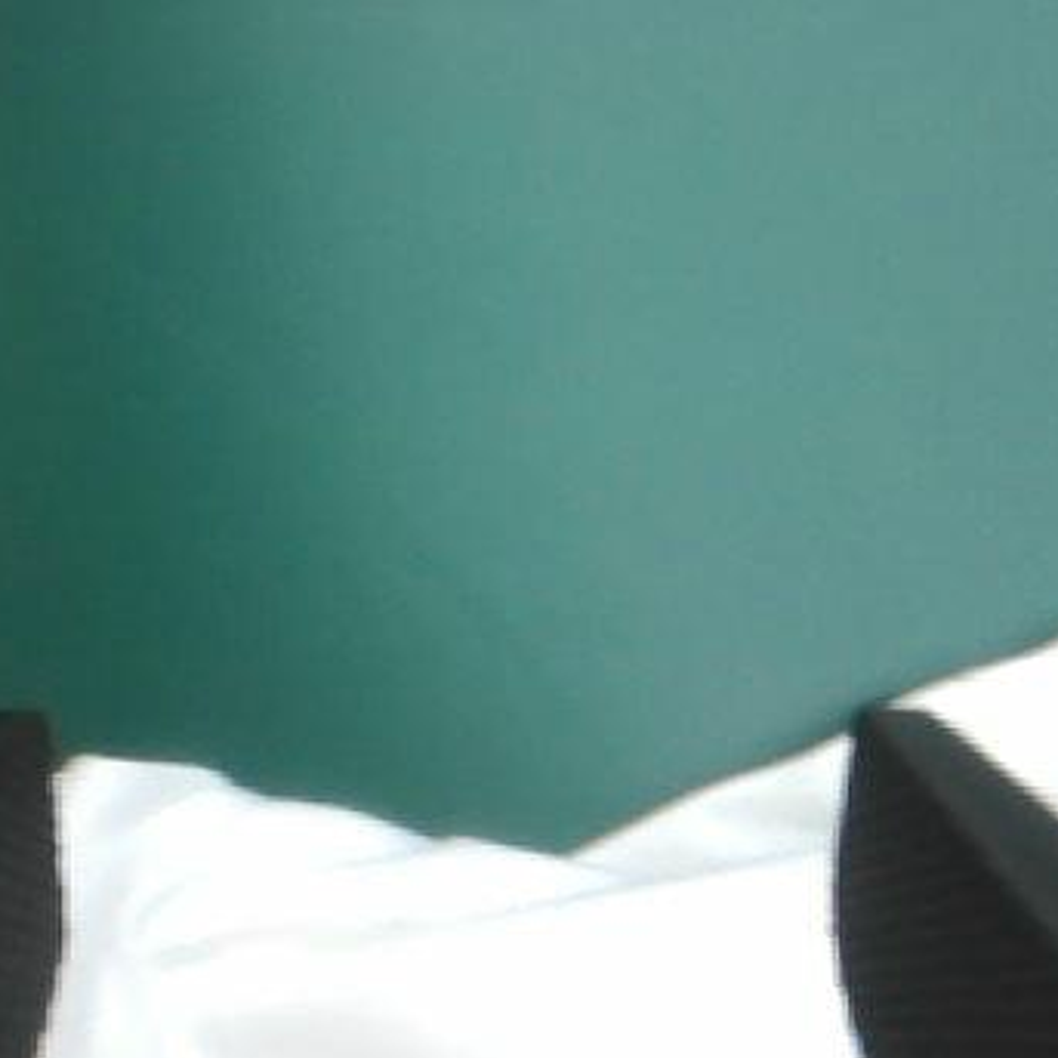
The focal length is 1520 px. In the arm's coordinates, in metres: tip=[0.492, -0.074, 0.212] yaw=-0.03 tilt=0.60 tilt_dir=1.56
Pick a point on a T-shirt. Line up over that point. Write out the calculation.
T-shirt: pixel (458, 1016)
Where the gripper would land: (468, 795)
Offset right in the image ≈ -0.003 m
Offset up in the image ≈ -0.033 m
Image right, in the arm's axes = (cos(yaw), sin(yaw)) = (cos(-0.03), sin(-0.03)) = (1.000, -0.030)
Image up, in the arm's axes = (-sin(yaw), cos(yaw)) = (0.030, 1.000)
Move = offset right × image right + offset up × image up = -0.003 × (1.000, -0.030) + (-0.033) × (0.030, 1.000) = (-0.004, -0.033) m
Target = tip + move = (0.492, -0.074) + (-0.004, -0.033) = (0.488, -0.107) m
Length of the move = √((-0.004)² + (-0.033)²) = 0.033 m
Lined up before the move (within 0.02 m)? 0.033 ≥ 0.02, so no
